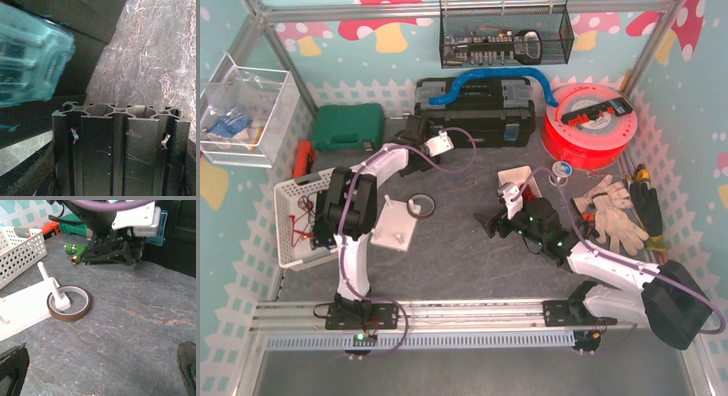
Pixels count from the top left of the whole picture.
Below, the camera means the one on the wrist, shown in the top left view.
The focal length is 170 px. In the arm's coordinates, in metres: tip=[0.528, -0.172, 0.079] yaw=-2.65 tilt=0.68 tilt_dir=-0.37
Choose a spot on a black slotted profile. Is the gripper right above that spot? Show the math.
Black slotted profile: at (120, 153)
Spot straight below the gripper: (122, 153)
Error right in the picture ~ 0.010 m
Error up in the picture ~ 0.007 m
Picture right, in the arm's axes = (cos(yaw), sin(yaw)) = (cos(-2.65), sin(-2.65)) = (-0.882, -0.472)
Picture up, in the arm's axes = (-sin(yaw), cos(yaw)) = (0.472, -0.882)
Move = error right * picture right + error up * picture up = 0.010 * (-0.882, -0.472) + 0.007 * (0.472, -0.882) = (-0.006, -0.011) m
Goal = tip + move = (0.528, -0.172) + (-0.006, -0.011) = (0.522, -0.183) m
Length of the move = sqrt((-0.006)**2 + (-0.011)**2) = 0.013 m
Lined up (within 0.02 m)? 0.013 < 0.02, so yes
